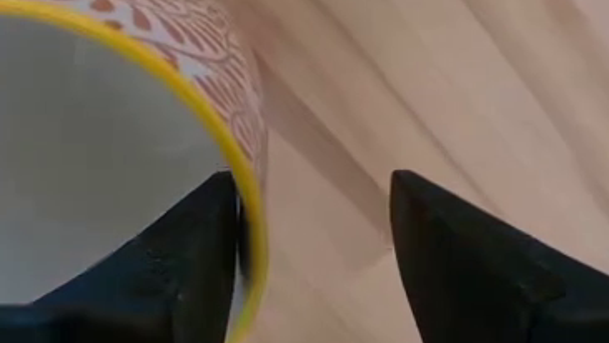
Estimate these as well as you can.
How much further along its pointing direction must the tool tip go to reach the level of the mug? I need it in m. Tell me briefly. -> Around 0.080 m to go.
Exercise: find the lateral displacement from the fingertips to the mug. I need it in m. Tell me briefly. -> 0.071 m to the left, roughly.
